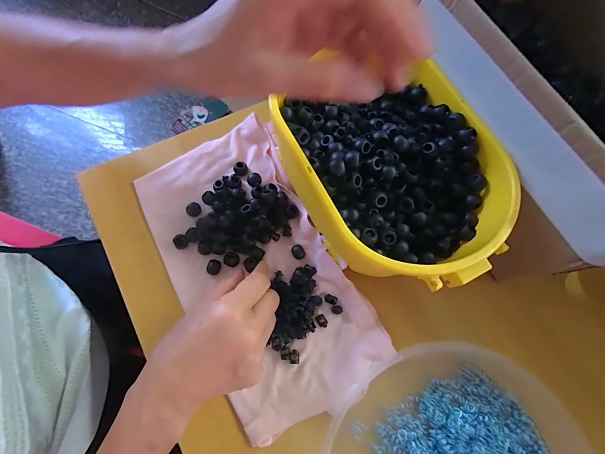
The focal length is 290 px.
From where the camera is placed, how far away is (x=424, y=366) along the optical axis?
0.957ft

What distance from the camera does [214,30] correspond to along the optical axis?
0.154 metres

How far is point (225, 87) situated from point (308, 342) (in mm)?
229

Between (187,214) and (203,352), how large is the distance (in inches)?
6.15

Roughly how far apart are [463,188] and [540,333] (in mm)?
183

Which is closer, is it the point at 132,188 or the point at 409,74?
the point at 409,74

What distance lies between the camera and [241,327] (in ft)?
0.697

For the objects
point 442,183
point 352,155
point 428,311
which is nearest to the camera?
point 352,155

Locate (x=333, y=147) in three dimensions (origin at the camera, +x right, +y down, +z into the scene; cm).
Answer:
(2.6, -6.8, 25.5)

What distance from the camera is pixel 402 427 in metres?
0.269

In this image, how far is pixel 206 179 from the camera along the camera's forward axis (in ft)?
1.068

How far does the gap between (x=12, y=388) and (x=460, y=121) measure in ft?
1.413

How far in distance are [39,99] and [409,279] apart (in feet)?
1.294

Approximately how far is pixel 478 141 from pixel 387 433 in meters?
0.272

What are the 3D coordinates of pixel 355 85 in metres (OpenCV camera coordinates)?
(0.028, -0.074, 0.156)

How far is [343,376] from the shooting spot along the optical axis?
0.891 ft

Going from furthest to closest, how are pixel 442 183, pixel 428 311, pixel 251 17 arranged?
pixel 428 311, pixel 442 183, pixel 251 17

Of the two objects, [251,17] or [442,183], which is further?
[442,183]

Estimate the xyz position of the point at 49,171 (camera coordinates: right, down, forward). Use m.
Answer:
(-0.774, -0.168, 0.860)

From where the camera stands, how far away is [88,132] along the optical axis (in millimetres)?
920

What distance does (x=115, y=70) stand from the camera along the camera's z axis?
0.633ft

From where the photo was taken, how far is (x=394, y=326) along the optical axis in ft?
1.009

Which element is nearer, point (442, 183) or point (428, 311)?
point (442, 183)
